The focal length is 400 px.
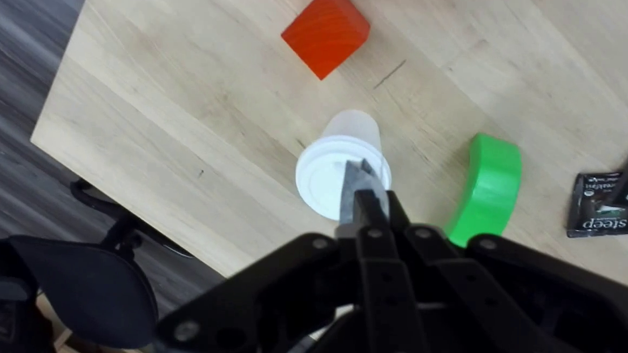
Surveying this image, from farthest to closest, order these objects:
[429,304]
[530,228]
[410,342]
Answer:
[530,228], [429,304], [410,342]

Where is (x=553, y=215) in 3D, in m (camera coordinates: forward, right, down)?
(0.416, 0.248, 0.041)

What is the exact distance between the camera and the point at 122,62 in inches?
16.39

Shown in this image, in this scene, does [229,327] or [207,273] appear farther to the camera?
[207,273]

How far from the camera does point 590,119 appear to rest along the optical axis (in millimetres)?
360

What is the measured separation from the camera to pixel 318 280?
0.119m

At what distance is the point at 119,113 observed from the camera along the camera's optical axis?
45.0 cm

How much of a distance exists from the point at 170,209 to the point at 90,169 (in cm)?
11.3

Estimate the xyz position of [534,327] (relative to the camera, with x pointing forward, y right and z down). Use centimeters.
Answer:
(7.9, 4.3, 3.0)

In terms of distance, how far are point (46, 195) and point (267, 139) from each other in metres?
1.865

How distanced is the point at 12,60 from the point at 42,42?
17.6 cm

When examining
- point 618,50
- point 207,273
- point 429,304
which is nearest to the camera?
point 429,304

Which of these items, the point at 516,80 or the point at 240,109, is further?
the point at 240,109

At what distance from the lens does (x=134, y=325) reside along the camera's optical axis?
1.176 m

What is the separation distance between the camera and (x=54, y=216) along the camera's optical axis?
191.2 cm

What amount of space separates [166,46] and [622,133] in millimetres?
436

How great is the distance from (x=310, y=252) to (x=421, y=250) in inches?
1.33

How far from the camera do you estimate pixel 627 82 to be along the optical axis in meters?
0.338

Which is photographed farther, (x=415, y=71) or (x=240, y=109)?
(x=240, y=109)

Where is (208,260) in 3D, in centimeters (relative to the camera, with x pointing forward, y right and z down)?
(55.0, -14.8, 11.8)

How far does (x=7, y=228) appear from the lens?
2037 mm

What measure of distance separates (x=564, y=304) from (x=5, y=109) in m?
2.045

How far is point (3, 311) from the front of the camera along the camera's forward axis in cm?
119.2
